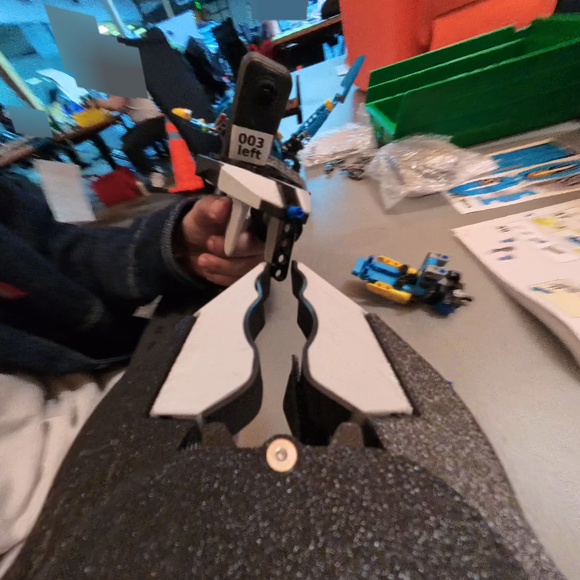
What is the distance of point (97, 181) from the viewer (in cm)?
264.4

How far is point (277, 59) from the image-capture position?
7.865ft

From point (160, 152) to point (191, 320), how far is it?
150.91 inches

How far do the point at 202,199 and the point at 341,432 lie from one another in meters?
0.214

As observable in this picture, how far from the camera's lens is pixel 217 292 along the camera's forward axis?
0.981 feet

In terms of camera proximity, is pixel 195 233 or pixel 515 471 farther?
pixel 195 233

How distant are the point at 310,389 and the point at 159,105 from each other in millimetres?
1175

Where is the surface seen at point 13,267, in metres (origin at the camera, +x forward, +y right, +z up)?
(0.247, -0.271, 0.022)

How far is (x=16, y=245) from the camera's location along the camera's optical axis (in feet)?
0.825

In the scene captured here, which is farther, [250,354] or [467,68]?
[467,68]

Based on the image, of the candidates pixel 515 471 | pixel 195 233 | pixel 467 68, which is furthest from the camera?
pixel 467 68

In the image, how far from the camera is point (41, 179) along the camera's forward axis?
185.1 cm

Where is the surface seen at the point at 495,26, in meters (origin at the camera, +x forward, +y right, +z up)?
(0.475, 0.369, 0.477)

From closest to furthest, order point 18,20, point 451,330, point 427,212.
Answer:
point 451,330
point 427,212
point 18,20

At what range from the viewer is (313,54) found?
2337mm

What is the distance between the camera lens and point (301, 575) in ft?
0.124

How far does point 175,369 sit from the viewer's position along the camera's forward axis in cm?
7.4

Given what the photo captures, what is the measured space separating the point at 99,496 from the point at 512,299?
0.949 ft

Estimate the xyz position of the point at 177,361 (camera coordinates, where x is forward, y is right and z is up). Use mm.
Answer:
(76, -34, -21)

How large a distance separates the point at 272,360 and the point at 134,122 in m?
3.317

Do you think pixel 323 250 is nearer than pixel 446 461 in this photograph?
No

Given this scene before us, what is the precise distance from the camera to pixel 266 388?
22.4 cm

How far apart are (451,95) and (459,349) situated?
0.359 m
